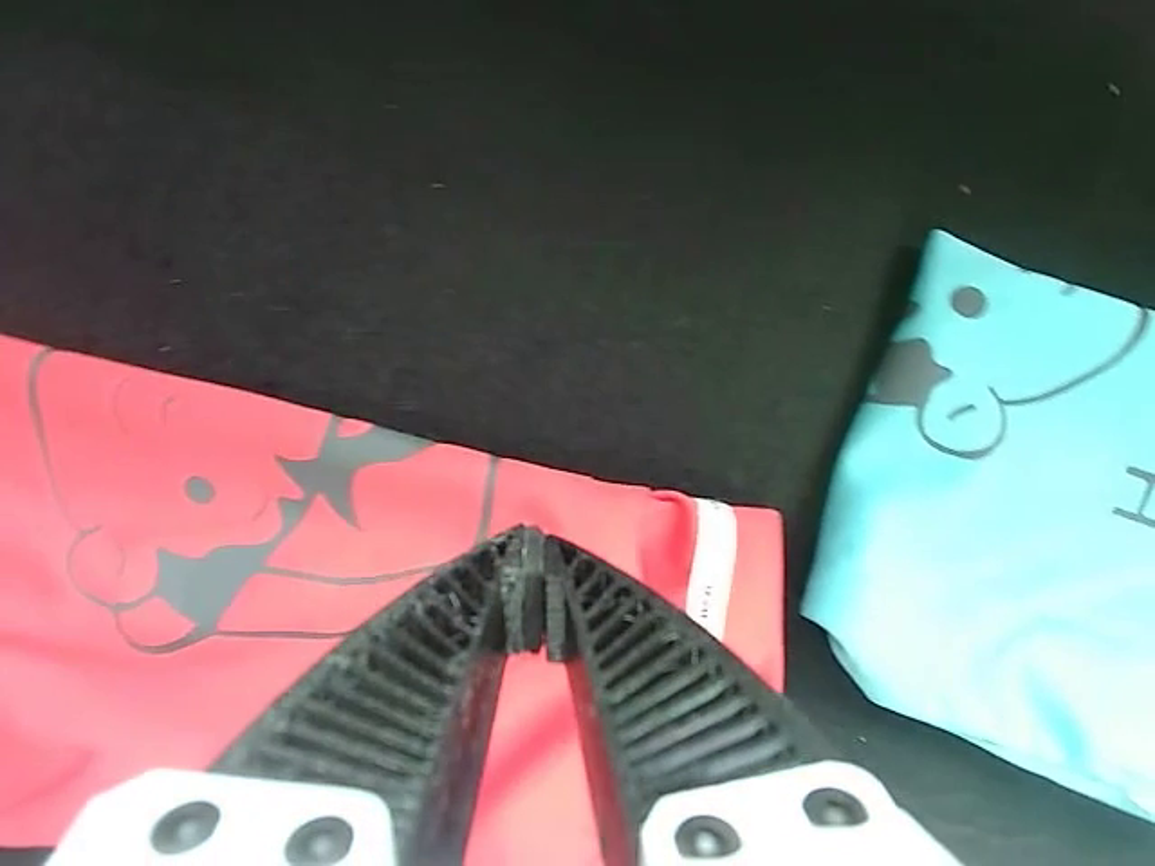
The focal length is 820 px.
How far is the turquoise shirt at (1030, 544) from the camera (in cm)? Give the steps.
Physical size ≈ 14.6 cm
Edges: (959, 735), (1123, 301)
Size in pixels = √((1123 - 959)² + (735 - 301)²) = 464 px
Depth = focal length × physical size / size in pixels = 820 × 14.6 / 464 = 25.8 cm
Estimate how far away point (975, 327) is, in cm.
26.0
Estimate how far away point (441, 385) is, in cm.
26.7
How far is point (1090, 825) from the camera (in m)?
0.269
